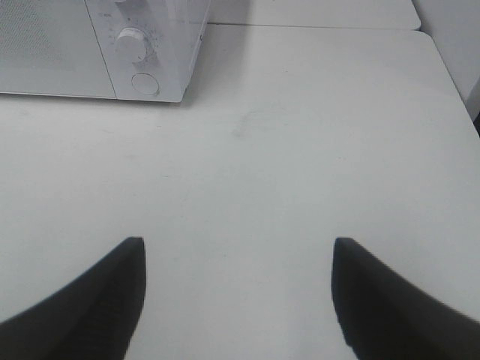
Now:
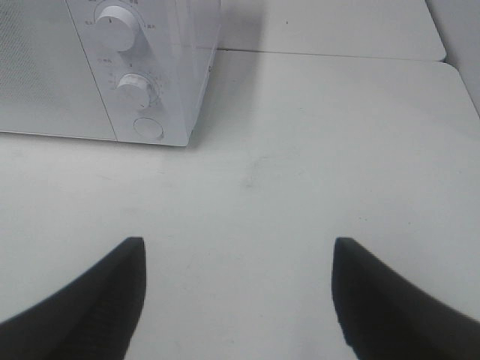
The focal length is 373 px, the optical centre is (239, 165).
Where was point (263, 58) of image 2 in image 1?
[251, 29]
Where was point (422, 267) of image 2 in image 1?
[396, 196]
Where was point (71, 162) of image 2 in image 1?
[74, 118]
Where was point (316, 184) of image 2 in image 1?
[301, 133]
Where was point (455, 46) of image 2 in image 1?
[430, 16]
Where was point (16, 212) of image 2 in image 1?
[25, 160]
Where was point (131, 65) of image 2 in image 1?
[129, 18]
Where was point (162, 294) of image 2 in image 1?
[161, 222]
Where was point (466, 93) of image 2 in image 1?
[440, 56]
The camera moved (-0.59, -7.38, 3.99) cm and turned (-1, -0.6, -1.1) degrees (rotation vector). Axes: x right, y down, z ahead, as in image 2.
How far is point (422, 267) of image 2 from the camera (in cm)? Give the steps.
In image 1: (396, 196)
Lens distortion: small
With the camera's turn undone = (396, 196) rotated by (1, 0.6, 1.1) degrees = (400, 193)
Disparity in y = 193 − 267 = -74 px
Pixels from centre = 193 − 165 = 28 px
Depth = (focal length × move down − pixels from centre × move ahead) ÷ disparity = (373 × (-7.38) − 28 × 3.99) ÷ (-74) = (-2752.74 − 111.72) ÷ (-74) = -2864.46 ÷ (-74) = 38.7 cm
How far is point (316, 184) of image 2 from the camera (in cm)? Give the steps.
In image 1: (301, 133)
Lens distortion: small
With the camera's turn undone = (301, 133) rotated by (1, 0.6, 1.1) degrees = (306, 128)
Disparity in y = 128 − 184 = -56 px
Pixels from centre = 128 − 165 = -37 px
Depth = (focal length × move down − pixels from centre × move ahead) ÷ disparity = (373 × (-7.38) − (-37) × 3.99) ÷ (-56) = (-2752.74 − (-147.63)) ÷ (-56) = -2605.11 ÷ (-56) = 46.5 cm
